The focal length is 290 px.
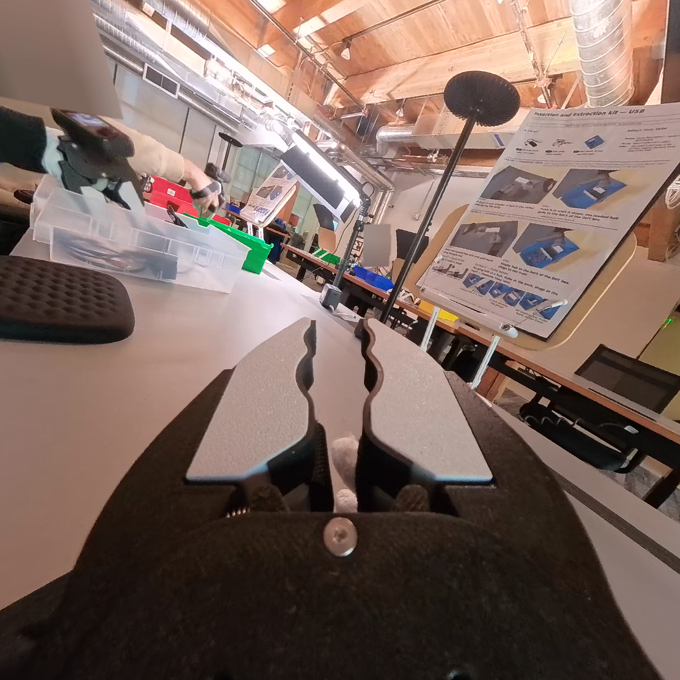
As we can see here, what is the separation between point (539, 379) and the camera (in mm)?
1681

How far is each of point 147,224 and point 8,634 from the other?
0.471 meters

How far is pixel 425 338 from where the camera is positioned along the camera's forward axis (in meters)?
0.668

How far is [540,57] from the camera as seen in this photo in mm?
2609

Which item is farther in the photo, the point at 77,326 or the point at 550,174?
the point at 550,174

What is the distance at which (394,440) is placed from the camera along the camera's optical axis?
0.071 m

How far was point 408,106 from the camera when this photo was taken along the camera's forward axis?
4537mm

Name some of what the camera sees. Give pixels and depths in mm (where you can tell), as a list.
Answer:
- clear bin [140,254]
- stand [595,302]: 433 mm
- pale table [110,368]: 251 mm

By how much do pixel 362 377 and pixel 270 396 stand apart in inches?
15.43

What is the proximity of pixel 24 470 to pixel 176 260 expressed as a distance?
0.415 metres

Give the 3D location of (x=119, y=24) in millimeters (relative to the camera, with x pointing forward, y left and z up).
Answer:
(4218, 3259, 4663)

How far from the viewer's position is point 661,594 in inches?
10.51

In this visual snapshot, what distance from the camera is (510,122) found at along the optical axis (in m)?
2.951

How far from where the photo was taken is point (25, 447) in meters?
0.164

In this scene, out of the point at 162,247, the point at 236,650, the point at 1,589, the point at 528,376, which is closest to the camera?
the point at 236,650

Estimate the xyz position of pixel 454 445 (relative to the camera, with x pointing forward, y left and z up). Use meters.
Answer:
(0.071, -0.028, -0.026)

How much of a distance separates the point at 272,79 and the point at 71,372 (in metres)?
5.392

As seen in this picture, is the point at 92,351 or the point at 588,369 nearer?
the point at 92,351
